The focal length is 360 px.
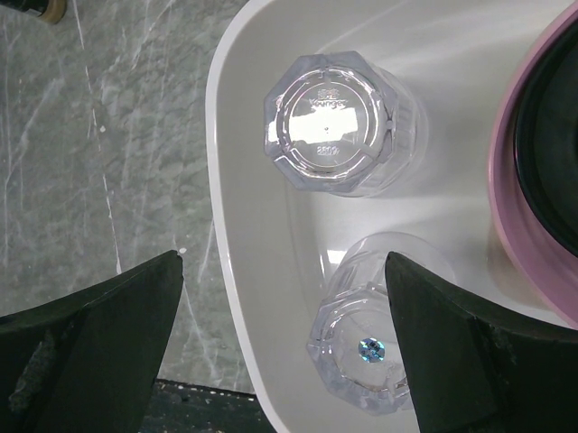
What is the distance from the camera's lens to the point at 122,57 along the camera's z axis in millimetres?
316

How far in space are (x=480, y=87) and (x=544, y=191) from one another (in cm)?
7.5

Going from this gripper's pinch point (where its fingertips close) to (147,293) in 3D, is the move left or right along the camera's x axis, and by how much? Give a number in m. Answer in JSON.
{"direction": "left", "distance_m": 0.043}

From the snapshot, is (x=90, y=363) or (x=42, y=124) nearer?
(x=90, y=363)

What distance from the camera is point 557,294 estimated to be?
0.183 metres

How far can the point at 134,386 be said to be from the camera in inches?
4.14

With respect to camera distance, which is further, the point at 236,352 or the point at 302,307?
the point at 236,352

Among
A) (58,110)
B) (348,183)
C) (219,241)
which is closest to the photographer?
(348,183)

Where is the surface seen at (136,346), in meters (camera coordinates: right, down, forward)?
(-0.048, 0.040, 0.107)

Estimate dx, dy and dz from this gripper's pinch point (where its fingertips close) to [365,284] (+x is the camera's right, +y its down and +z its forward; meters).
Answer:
(0.039, 0.016, 0.024)

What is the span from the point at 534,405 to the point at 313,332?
0.129m

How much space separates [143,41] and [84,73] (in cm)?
7.9

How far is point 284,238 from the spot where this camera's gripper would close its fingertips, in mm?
106

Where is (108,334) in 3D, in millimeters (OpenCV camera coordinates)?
(-49, 31, 91)

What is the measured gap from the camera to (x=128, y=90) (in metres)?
0.319

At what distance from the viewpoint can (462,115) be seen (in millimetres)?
218

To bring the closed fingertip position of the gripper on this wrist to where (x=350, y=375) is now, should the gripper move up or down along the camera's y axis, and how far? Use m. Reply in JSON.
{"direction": "down", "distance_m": 0.064}

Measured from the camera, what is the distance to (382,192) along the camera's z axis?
0.799ft

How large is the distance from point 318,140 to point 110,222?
0.273 metres

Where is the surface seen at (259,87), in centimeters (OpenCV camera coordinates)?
(-2.2, -7.7, 21.5)

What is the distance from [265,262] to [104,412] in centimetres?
14.7

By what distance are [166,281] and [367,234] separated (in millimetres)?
157

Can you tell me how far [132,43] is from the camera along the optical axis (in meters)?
0.310

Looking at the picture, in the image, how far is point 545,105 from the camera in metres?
0.173

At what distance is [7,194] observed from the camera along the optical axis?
0.411 metres

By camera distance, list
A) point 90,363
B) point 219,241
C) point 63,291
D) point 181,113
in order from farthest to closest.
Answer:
point 63,291, point 181,113, point 219,241, point 90,363

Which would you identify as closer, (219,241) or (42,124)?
(219,241)
